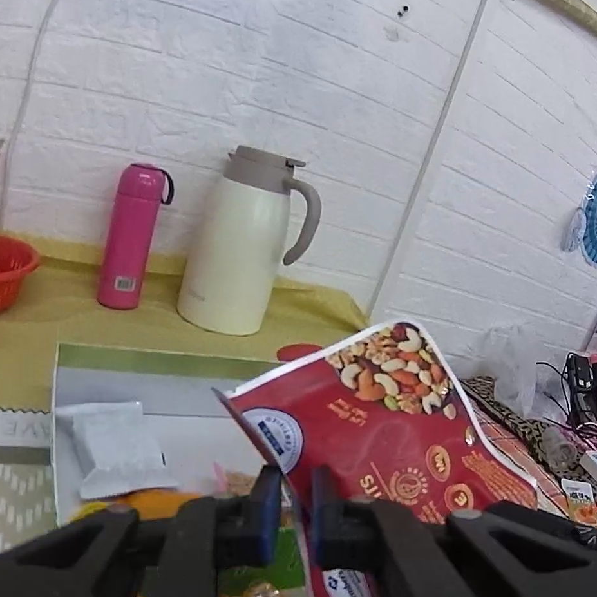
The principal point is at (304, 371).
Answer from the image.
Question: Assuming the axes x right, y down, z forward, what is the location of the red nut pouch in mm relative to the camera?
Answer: 21, 18, 178

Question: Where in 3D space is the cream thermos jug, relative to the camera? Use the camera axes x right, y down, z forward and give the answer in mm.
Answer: -111, -136, 630

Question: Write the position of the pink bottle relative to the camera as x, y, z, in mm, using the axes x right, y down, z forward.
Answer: -228, -226, 566

